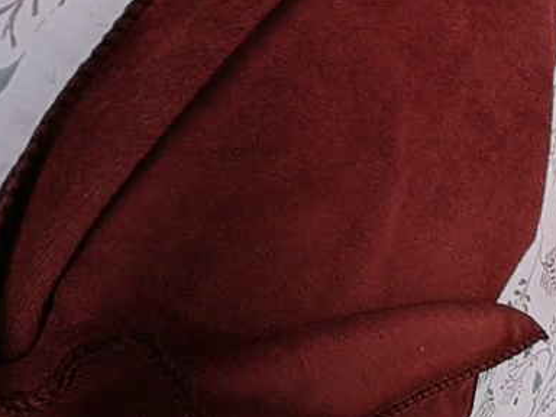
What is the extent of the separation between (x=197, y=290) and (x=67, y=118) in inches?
2.64

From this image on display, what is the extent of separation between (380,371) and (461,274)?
0.068 meters

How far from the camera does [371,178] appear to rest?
0.585ft

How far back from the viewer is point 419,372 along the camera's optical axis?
201 mm

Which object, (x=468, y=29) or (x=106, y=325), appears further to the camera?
(x=468, y=29)

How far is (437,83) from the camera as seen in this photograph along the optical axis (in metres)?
0.187

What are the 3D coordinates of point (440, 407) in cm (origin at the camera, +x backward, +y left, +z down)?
(-23.0, -8.6, 10.0)

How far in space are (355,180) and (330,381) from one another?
7.5 cm

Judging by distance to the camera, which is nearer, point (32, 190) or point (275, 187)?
point (32, 190)

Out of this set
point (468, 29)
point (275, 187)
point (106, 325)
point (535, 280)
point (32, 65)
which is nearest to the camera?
point (32, 65)

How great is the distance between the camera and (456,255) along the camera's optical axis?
0.725 feet

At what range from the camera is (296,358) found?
167mm

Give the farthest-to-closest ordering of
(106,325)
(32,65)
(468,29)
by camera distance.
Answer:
1. (468,29)
2. (106,325)
3. (32,65)

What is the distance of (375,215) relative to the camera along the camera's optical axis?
0.602 feet

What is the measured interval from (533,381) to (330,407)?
0.253m

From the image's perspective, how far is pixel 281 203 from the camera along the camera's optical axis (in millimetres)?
160

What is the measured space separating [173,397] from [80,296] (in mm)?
41

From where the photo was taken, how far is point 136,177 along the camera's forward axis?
0.130 m

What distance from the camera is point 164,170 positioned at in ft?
0.443

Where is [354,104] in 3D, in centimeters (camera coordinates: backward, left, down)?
(-16.7, -2.6, -3.5)

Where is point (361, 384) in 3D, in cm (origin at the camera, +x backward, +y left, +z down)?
(-18.6, -3.4, 6.9)

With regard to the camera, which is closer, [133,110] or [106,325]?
[133,110]
